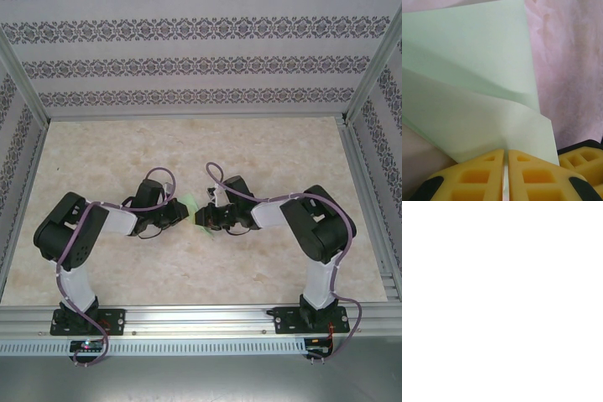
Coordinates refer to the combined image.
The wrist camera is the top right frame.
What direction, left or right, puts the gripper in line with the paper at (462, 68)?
left
